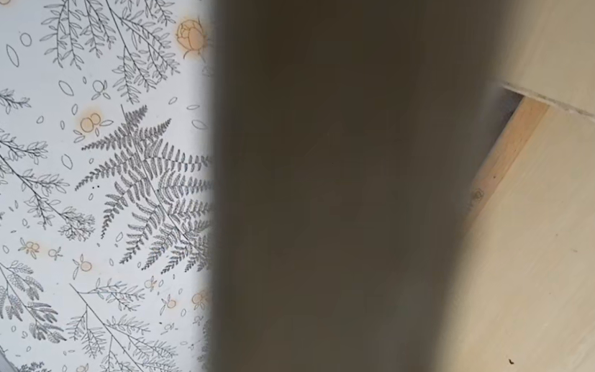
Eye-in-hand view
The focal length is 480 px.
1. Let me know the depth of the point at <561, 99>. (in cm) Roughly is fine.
35cm
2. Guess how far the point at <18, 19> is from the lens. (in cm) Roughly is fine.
26cm
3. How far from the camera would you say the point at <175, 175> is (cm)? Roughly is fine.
35cm
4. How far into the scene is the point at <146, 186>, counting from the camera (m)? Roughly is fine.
0.34m
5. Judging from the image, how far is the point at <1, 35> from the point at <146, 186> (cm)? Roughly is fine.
13cm
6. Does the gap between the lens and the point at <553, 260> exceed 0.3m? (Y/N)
Y
